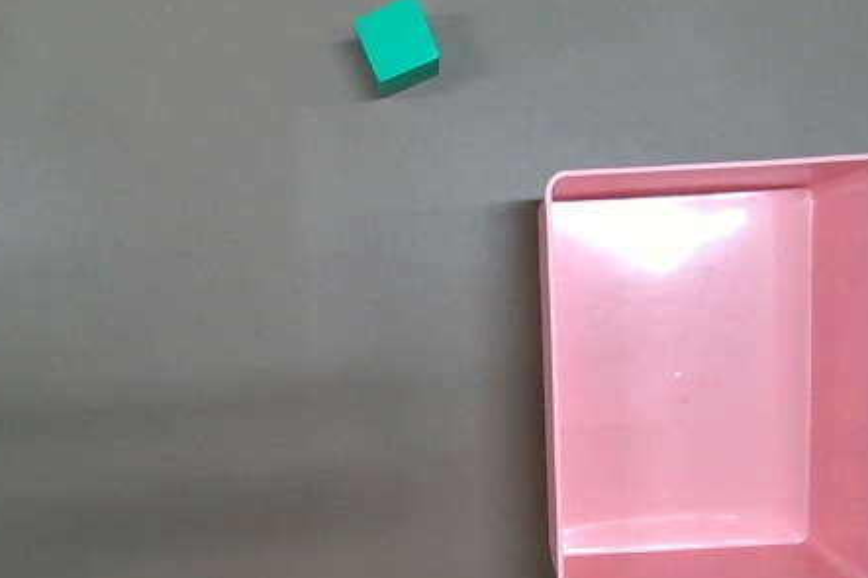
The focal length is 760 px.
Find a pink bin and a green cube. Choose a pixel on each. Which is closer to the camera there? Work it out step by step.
Pink bin: pixel (722, 294), depth ≈ 61.9 cm
Green cube: pixel (396, 38), depth ≈ 56.0 cm
Depths: 56.0 < 61.9
Closer to the camera: green cube
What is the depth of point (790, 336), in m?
0.623
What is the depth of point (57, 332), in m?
0.633
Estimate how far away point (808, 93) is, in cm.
59.6
